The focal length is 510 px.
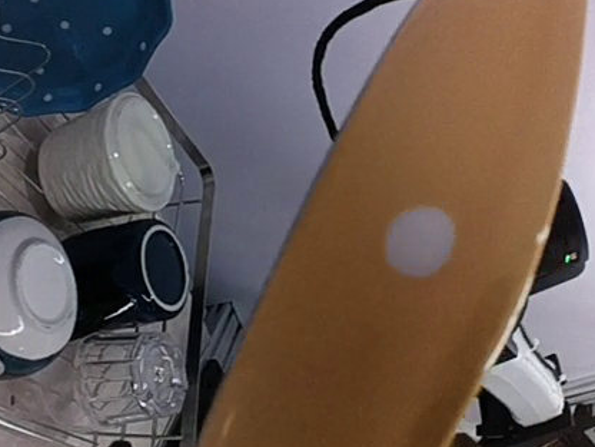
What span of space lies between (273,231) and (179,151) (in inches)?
8.98

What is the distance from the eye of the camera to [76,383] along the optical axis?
1.166 feet

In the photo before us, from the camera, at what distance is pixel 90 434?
0.401 meters

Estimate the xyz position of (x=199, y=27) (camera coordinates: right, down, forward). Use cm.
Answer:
(-11.8, -23.6, 57.4)

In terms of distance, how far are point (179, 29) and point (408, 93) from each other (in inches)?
22.86

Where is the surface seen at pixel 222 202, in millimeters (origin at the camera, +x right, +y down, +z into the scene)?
(-100, -27, 667)

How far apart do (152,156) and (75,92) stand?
0.274 feet

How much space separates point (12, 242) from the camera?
271 mm

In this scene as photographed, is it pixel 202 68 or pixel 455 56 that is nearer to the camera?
pixel 455 56

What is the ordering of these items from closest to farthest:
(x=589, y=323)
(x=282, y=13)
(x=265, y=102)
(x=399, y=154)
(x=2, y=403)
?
(x=399, y=154)
(x=2, y=403)
(x=282, y=13)
(x=265, y=102)
(x=589, y=323)

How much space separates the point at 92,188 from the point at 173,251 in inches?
3.42

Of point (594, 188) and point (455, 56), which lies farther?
point (594, 188)

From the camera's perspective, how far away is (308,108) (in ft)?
1.961

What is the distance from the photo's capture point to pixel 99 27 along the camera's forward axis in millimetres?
333

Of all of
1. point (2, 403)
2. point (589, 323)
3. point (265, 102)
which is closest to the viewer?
point (2, 403)

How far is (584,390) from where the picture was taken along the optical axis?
27.76 inches

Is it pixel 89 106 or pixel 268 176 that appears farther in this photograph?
pixel 268 176

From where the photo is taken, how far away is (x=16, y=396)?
0.329m

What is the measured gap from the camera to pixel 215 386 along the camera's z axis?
0.616 meters

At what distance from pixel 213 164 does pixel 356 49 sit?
23.3cm

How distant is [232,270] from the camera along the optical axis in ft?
2.337

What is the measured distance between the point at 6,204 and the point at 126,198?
4.28 inches

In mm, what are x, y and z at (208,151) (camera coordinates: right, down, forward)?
(-114, -92, 637)
